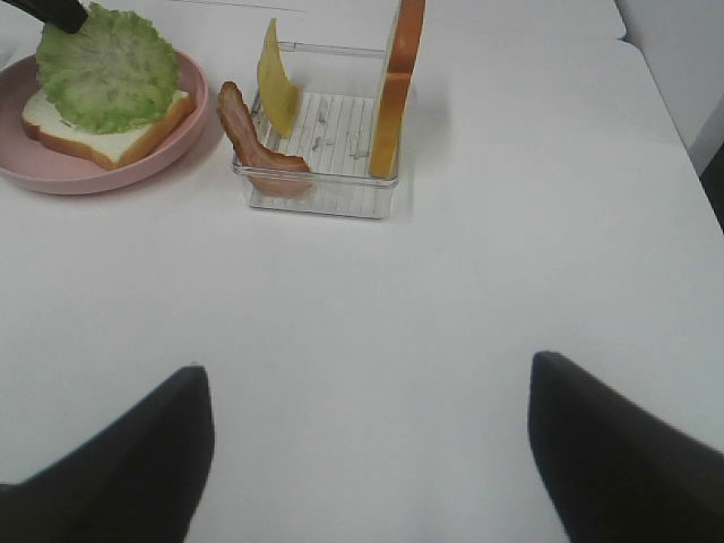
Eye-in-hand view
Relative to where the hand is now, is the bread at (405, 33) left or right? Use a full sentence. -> For alignment with the bread at (405, 33), the direction of travel is right.
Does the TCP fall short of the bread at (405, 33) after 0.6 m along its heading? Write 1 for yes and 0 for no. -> 0
